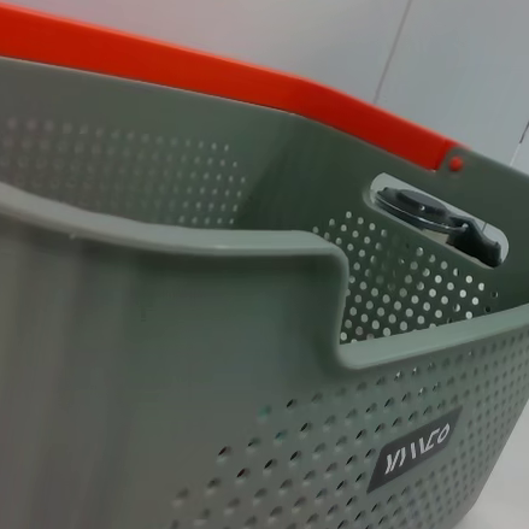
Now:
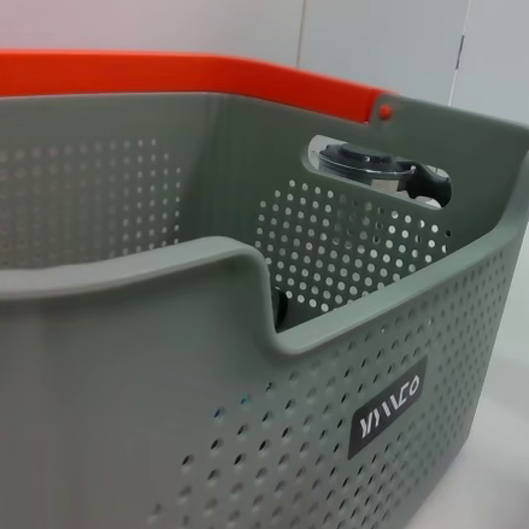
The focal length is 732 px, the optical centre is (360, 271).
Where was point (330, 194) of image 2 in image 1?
[384, 233]
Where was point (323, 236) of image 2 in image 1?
[368, 272]
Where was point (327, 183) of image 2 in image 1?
[382, 221]
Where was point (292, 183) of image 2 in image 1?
[348, 215]
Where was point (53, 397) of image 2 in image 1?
[123, 352]
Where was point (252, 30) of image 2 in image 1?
[338, 64]
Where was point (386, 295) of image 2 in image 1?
[439, 334]
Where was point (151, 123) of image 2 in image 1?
[227, 129]
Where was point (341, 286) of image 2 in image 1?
[375, 325]
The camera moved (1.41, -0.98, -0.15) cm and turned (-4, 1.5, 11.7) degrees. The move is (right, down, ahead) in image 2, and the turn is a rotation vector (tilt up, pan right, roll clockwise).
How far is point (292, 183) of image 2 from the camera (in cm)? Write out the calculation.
In image 1: (348, 215)
Lens distortion: small
Without the rotation = (348, 215) rotated by (4, -1.5, -11.7) degrees = (312, 169)
Shift in x = 312 - 292 = 20 px
Pixels from centre = 312 - 360 = -48 px
Depth = (focal length · move right - pixels from centre · move ahead) / shift = (732 · 1.41 - (-48) · (-0.15)) / 20 = (1032.12 - 7.2) / 20 = 1024.92 / 20 = 51.2 cm
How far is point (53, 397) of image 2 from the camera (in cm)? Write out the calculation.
In image 1: (123, 352)
Lens distortion: small
Without the rotation = (123, 352) rotated by (4, -1.5, -11.7) degrees = (120, 350)
Shift in x = 120 - 53 = 67 px
Pixels from centre = 120 - 360 = -240 px
Depth = (focal length · move right - pixels from centre · move ahead) / shift = (732 · 1.41 - (-240) · (-0.15)) / 67 = (1032.12 - 36) / 67 = 996.12 / 67 = 14.9 cm
